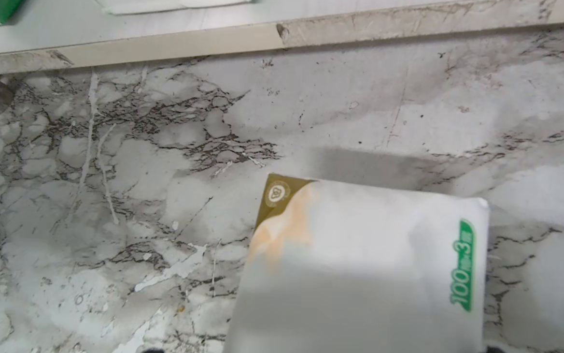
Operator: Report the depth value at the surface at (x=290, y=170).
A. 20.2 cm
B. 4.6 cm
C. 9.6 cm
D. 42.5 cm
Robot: A
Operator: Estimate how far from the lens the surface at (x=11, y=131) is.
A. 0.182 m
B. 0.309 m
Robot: B
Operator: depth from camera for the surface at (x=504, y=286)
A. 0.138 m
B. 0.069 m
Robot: A
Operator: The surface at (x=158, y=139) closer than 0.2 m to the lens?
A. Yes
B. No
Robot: B
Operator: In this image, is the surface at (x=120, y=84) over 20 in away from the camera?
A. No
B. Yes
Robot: A
